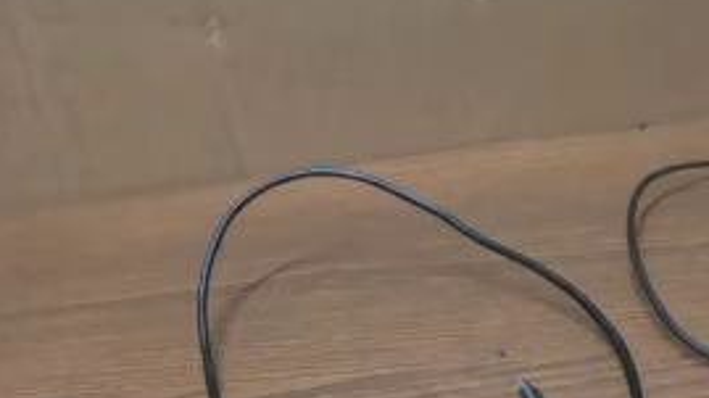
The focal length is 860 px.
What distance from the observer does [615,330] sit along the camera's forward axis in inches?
15.91

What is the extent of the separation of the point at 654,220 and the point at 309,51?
0.266m

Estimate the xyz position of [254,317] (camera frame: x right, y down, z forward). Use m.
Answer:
(-0.056, 0.066, 0.482)

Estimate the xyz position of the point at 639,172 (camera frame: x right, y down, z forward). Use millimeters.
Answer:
(183, -17, 547)

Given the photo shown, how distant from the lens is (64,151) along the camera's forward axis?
0.671 m

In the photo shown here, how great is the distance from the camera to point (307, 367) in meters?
0.430

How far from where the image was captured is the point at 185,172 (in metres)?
0.667

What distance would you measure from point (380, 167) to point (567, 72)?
0.150 metres

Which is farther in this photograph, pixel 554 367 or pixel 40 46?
pixel 40 46

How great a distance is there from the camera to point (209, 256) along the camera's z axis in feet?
1.706

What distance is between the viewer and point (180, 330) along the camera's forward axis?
18.97 inches

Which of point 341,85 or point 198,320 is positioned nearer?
point 198,320

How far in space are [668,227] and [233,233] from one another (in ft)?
0.907

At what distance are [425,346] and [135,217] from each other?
288 millimetres

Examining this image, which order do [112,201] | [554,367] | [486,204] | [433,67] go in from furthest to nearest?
[112,201]
[433,67]
[486,204]
[554,367]

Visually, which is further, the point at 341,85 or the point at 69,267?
the point at 341,85

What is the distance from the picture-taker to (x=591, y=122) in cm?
61.3

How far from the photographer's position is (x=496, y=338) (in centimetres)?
42.3

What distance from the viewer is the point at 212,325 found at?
0.482 meters

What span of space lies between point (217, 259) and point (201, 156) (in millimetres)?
133

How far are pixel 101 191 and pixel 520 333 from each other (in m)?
0.391

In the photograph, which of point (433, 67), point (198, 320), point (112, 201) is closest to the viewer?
point (198, 320)

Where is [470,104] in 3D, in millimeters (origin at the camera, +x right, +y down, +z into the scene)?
(84, -69, 617)
